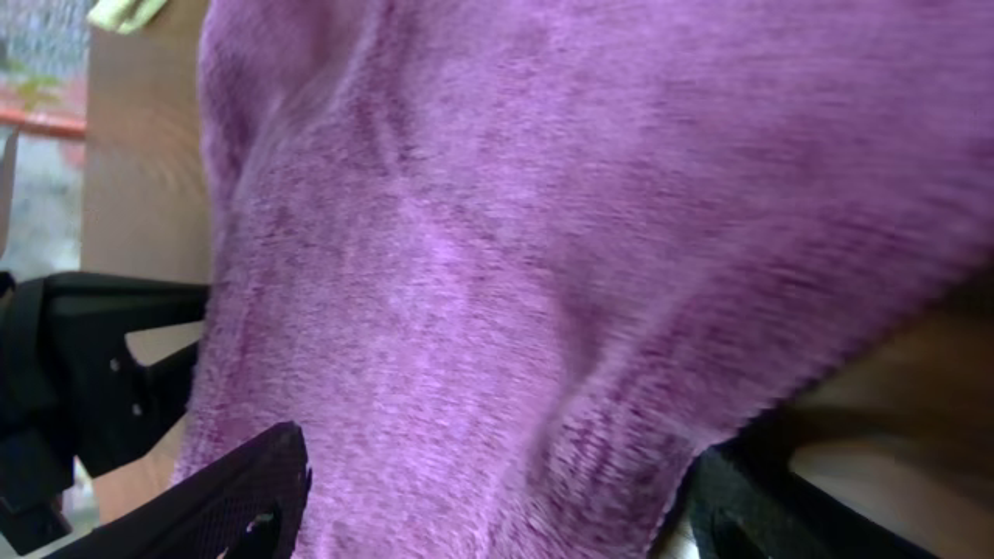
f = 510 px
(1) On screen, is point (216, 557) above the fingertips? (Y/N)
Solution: N
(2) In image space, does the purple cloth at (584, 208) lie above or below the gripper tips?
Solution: above
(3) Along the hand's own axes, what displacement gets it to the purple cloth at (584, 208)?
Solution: 2.0 cm right, 3.9 cm up and 3.4 cm forward
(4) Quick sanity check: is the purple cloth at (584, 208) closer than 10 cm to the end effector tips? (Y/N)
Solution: Y
